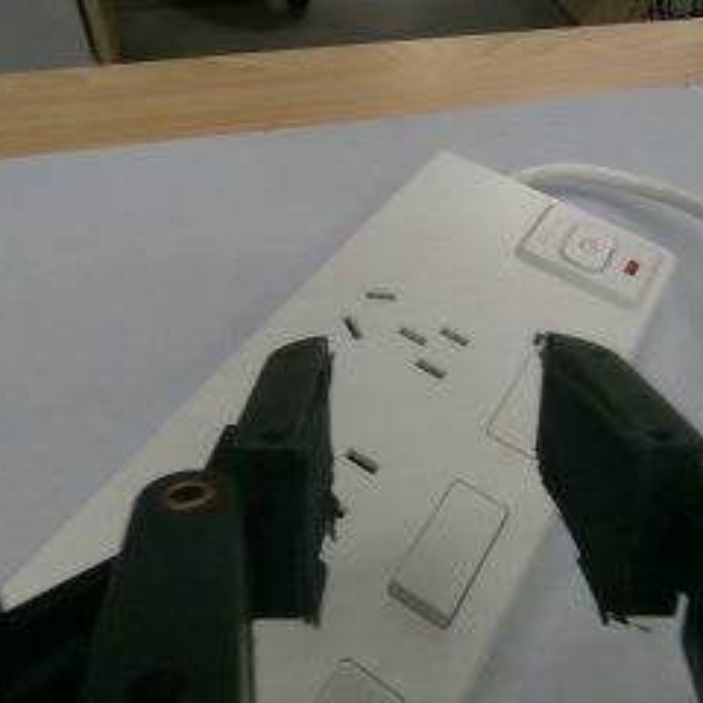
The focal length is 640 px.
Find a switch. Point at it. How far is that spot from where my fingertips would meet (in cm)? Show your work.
Where the fingertips would meet: at (427, 388), depth ≈ 11.2 cm
Switch: at (440, 566), depth ≈ 12.9 cm
Forward = object depth − fingertip depth = 12.9 − 11.2 = 1.7 cm
Right of the fingertips ≈ 0.4 cm
Down from the fingertips ≈ 3.8 cm
Straight-line distance = √(forward² + right² + down²) = √(1.7² + 0.4² + 3.8²) = 4.2 cm
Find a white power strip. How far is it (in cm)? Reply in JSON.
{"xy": [478, 268], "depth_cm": 18.3}
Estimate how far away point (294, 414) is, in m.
0.080
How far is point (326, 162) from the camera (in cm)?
24.5
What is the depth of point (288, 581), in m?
0.077
